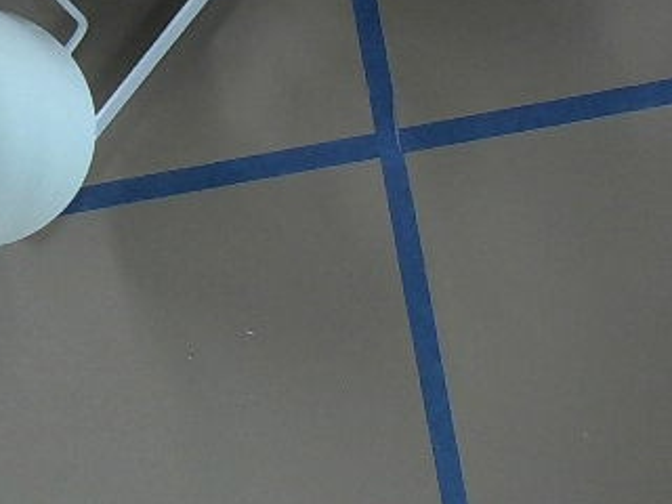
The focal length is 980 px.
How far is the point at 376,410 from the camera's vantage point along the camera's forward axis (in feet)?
1.25

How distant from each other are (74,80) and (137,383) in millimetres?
139

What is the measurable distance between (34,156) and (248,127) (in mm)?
123

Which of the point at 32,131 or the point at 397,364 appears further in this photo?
the point at 397,364

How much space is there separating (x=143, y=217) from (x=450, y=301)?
12.4cm

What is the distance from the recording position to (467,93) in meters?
0.38

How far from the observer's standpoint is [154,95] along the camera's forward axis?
38.5cm

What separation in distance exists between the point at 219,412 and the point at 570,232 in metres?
0.15

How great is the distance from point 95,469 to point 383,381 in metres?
0.12

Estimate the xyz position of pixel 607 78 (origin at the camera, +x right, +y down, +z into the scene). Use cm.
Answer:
(10.5, -6.7, 37.1)

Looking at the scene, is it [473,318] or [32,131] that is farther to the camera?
[473,318]

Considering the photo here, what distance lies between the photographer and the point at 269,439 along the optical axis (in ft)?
1.26

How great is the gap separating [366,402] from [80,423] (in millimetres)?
113

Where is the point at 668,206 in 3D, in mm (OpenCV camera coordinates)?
(128, -17, 371)

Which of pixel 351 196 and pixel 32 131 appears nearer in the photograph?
pixel 32 131

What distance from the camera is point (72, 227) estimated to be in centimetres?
38.9

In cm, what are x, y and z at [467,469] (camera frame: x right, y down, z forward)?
(5.1, 8.4, 38.0)

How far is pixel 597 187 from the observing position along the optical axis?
373mm

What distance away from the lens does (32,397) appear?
1.286 ft

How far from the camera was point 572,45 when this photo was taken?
0.37 m

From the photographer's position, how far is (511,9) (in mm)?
373
